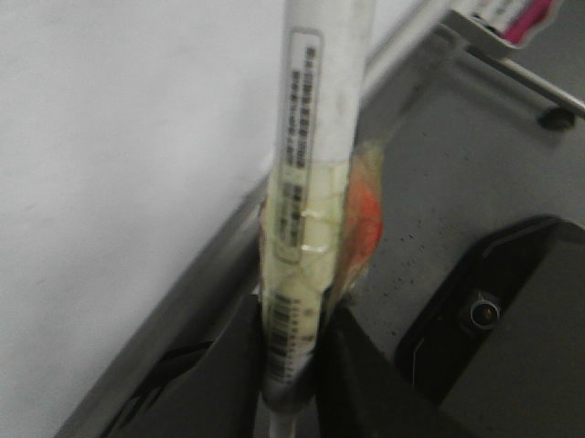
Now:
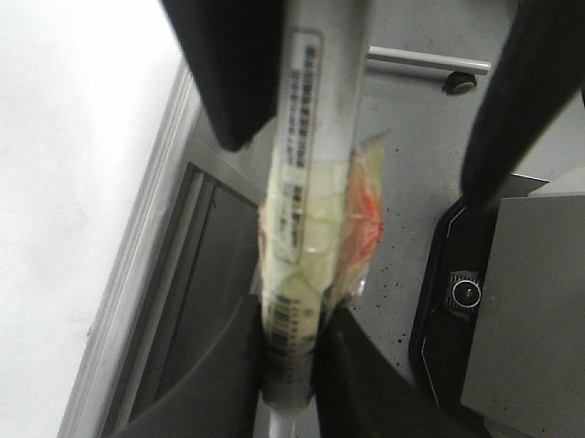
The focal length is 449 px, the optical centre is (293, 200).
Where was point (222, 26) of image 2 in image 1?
moved
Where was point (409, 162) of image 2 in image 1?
[471, 171]
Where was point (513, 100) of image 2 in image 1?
moved
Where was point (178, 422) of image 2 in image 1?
on the gripper
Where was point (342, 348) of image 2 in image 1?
on the gripper
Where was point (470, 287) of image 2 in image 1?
[491, 311]
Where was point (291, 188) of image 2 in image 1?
moved
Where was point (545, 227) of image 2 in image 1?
out of view
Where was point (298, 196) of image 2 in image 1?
moved
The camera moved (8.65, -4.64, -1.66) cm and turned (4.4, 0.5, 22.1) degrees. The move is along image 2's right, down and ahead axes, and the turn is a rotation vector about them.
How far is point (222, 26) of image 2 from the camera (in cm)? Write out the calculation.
Match in image 1: it moved, so can't triangulate
Depth by eye ~ 7.0 cm
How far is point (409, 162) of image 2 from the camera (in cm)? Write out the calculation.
Match in image 1: (471, 171)
Lens distortion: small
Corrected for the turn = (471, 171) rotated by (-4.4, -0.5, -22.1) degrees = (448, 141)
Disparity in x = 448 - 409 = 39 px
Pixels from centre = 448 - 293 = 155 px
Depth = (focal length * move right - pixels from centre * move ahead) / disparity = (449 * 8.65 - 155 * (-1.66)) / 39 = (3883.85 - (-257.3)) / 39 = 4141.15 / 39 = 106.2 cm
